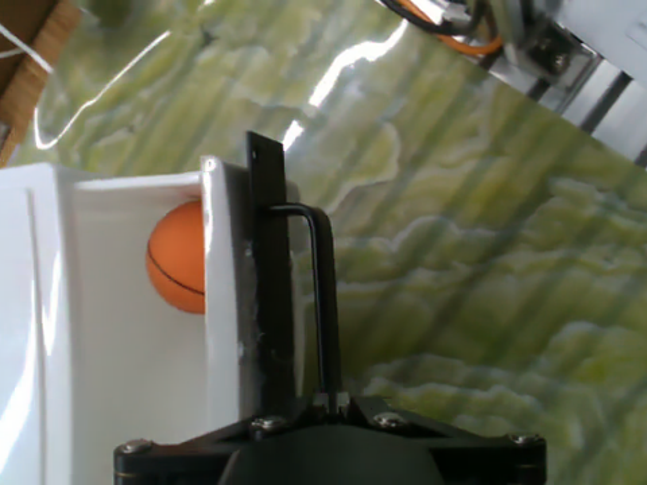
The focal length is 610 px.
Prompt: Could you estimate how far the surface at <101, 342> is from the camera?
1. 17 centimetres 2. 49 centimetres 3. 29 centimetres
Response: 3. 29 centimetres

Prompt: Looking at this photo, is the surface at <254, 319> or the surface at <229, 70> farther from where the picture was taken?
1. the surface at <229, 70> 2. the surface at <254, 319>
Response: 1. the surface at <229, 70>

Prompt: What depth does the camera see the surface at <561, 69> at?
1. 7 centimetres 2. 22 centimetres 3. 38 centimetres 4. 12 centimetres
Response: 3. 38 centimetres

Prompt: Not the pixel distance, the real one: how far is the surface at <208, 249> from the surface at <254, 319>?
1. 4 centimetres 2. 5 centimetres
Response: 1. 4 centimetres

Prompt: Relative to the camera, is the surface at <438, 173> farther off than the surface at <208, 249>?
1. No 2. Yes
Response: 2. Yes

